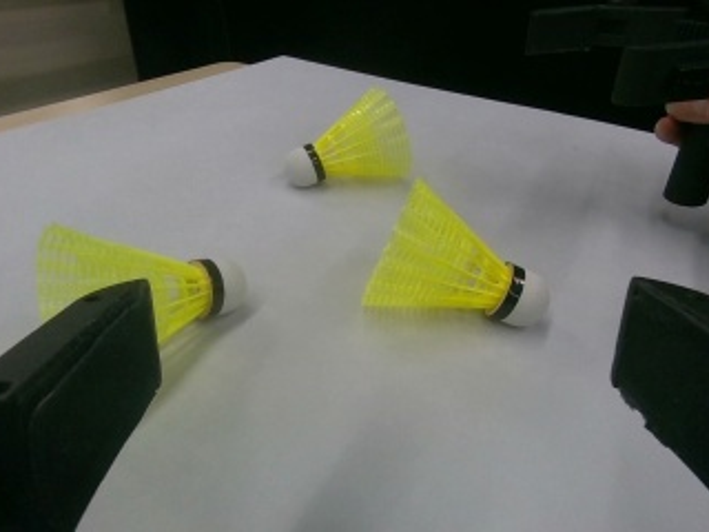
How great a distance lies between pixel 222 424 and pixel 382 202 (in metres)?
0.191

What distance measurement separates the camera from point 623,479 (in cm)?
17.1

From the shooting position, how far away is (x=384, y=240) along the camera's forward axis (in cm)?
28.9

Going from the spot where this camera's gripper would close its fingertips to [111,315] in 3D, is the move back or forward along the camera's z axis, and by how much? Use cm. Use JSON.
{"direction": "back", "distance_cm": 4.0}

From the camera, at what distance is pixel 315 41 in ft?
3.232

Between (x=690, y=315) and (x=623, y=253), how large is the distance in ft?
0.794

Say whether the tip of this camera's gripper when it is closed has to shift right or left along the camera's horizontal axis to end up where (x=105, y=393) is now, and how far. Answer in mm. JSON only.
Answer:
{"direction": "left", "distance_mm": 42}

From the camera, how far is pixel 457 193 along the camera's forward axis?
0.341 metres

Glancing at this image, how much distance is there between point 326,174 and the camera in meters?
0.328

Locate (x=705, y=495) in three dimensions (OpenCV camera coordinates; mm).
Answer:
(120, 78, 168)

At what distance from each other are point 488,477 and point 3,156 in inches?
15.24

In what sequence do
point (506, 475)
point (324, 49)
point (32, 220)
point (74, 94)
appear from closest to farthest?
point (506, 475) < point (32, 220) < point (324, 49) < point (74, 94)

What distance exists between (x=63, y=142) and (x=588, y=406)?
0.400m

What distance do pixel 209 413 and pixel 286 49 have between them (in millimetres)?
1035

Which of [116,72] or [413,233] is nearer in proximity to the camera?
[413,233]

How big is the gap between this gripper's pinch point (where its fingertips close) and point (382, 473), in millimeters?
83

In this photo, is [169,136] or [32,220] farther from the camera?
[169,136]

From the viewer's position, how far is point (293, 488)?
0.524 ft

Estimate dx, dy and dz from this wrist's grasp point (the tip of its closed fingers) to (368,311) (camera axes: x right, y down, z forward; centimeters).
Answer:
(0.2, 1.5, 12.2)

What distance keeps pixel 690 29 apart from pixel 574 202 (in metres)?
0.117

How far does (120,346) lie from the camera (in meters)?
0.075

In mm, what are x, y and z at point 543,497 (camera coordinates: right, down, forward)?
(64, 78, 163)

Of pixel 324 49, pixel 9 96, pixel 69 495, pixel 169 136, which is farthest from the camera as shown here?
pixel 9 96

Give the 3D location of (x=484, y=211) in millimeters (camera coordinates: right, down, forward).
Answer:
(86, -36, 323)

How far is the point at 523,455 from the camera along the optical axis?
0.176 meters

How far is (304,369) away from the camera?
0.202m
